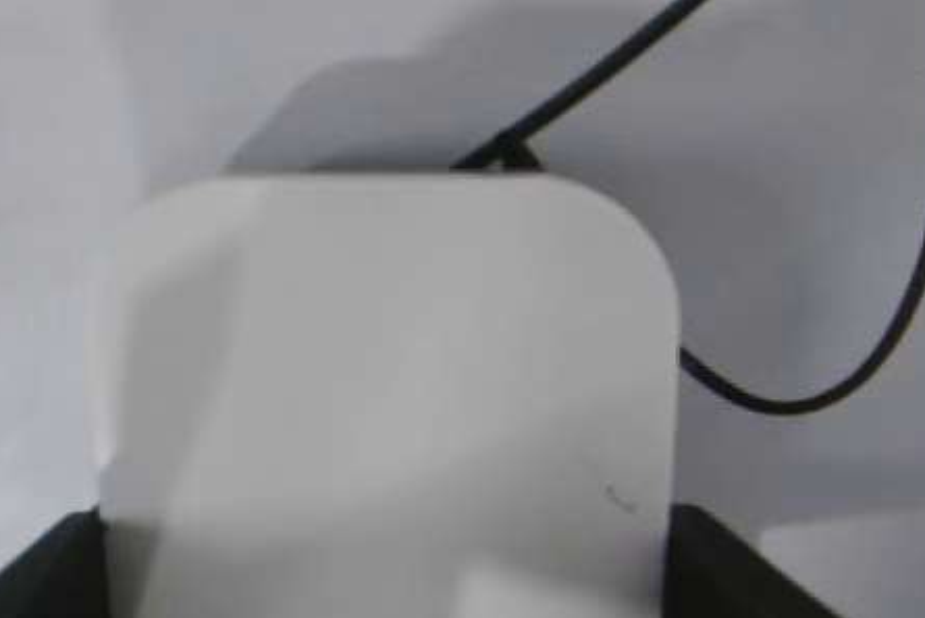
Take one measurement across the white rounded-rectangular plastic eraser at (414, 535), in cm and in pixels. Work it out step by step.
Actual span ≈ 6.0 cm
Endpoints: (107, 535), (664, 535)
Span in pixels = 664 − 107 = 557 px
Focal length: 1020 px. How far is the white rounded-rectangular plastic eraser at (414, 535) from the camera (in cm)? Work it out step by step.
Distance from the camera = focal length × actual span / span in pixels = 1020 × 6.0 / 557 = 11.0 cm
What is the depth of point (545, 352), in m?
0.106
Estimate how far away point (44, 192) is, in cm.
13.6
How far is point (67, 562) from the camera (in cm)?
10.3
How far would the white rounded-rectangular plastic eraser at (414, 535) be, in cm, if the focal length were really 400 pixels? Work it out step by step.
Distance from the camera = focal length × actual span / span in pixels = 400 × 6.0 / 557 = 4.3 cm
